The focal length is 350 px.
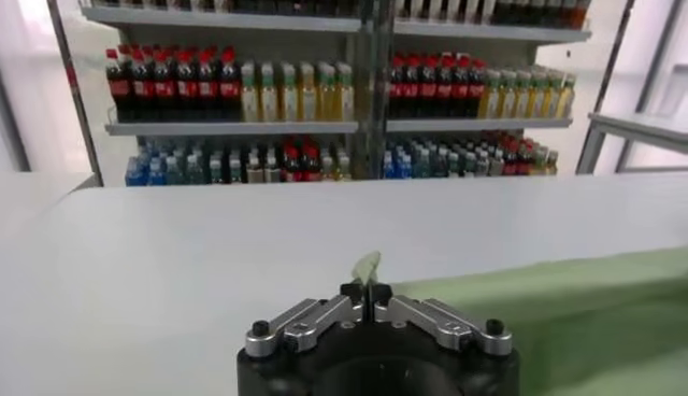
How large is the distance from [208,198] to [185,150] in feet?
3.247

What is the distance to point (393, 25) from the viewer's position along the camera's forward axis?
46.51 inches

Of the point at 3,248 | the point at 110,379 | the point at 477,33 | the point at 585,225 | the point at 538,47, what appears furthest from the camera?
the point at 538,47

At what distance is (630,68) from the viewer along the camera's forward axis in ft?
7.316

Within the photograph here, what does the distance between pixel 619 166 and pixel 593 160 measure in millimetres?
1439

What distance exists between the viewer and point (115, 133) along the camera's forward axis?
1.211 metres

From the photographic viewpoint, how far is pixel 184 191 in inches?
21.17

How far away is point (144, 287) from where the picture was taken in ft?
1.124

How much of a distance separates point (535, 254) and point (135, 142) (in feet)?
5.332

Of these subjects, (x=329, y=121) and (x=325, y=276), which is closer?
(x=325, y=276)

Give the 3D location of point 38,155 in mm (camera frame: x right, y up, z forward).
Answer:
(-1602, 229, 1819)

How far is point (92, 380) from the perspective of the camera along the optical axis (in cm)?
25.4

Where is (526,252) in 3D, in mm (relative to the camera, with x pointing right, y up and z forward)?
(222, -65, 433)

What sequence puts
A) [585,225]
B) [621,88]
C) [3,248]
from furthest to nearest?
[621,88] > [585,225] > [3,248]

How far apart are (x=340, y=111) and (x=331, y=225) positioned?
0.963 metres

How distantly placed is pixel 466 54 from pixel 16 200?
172.7 cm

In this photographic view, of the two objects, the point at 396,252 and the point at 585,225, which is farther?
the point at 585,225

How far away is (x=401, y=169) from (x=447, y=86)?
1.236ft

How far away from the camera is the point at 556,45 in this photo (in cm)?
163.3

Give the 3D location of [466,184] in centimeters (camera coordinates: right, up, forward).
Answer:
(21.1, 2.6, 61.8)

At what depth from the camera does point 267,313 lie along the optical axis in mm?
322

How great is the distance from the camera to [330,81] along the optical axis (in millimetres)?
1322

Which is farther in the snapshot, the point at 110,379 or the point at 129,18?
the point at 129,18
